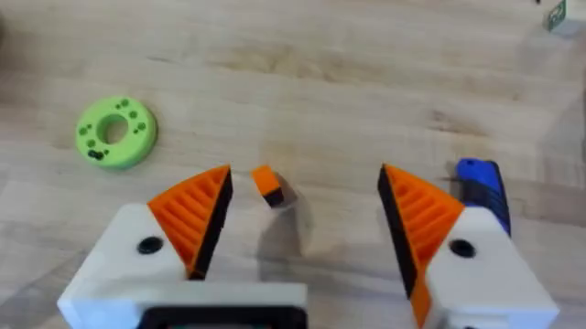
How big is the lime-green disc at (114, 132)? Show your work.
Real span ≈ 9.4 cm
Edge pixels: (76, 132), (156, 132)
Span in pixels = 156 - 76 = 80 px
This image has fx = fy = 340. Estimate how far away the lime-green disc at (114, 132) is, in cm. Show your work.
Distance = focal length × real span / span in pixels = 340 × 9.4 / 80 = 40.0 cm
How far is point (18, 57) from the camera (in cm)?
44.9
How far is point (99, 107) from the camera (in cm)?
40.7
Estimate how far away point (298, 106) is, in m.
0.427
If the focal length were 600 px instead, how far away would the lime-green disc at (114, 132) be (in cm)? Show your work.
Distance = focal length × real span / span in pixels = 600 × 9.4 / 80 = 70.5 cm
